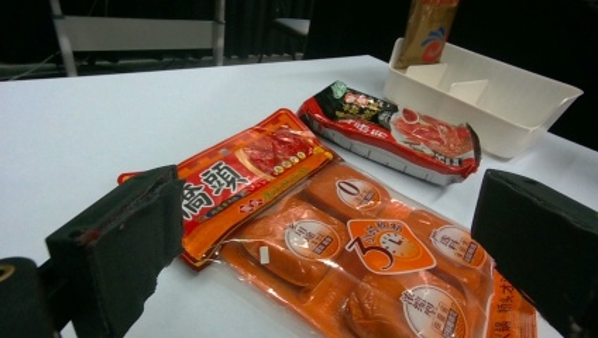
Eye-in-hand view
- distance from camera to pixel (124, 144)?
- ~27.3 centimeters
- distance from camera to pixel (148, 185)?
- ~7.2 centimeters
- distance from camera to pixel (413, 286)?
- ~17.4 centimeters
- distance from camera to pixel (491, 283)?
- ~19.9 centimeters
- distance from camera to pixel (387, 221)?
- ~22.4 centimeters
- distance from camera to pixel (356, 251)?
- ~19.2 centimeters
